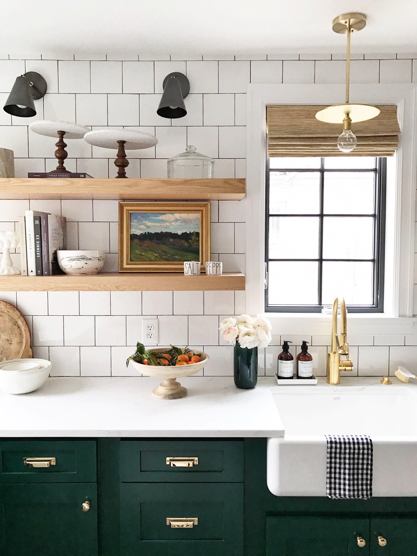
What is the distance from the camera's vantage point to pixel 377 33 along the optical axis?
1.73 m

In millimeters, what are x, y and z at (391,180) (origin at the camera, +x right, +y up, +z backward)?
(899, 481, -1967)

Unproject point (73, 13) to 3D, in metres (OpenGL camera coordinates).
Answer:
(-0.52, 1.02, -1.55)

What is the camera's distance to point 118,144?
5.82 feet

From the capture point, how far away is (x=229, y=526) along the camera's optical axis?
1.46m

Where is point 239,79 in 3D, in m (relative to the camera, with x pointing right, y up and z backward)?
(0.15, 0.95, -1.92)

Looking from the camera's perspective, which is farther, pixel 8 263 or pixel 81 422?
pixel 8 263

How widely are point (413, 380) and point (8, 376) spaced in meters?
1.85

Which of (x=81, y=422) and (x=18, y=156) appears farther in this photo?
(x=18, y=156)

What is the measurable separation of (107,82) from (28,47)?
0.37 metres

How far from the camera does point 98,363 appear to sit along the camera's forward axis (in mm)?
2006

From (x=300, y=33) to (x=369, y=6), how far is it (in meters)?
0.31

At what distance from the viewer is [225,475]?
146 cm

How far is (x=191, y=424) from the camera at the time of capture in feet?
4.78

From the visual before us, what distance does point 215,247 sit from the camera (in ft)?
6.48

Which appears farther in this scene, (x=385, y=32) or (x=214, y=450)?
(x=385, y=32)

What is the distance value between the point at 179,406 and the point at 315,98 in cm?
154

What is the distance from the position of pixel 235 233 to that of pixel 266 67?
31.6 inches

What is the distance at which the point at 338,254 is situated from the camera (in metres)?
2.08

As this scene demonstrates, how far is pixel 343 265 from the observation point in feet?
6.82

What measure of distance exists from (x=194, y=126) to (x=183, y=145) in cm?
10
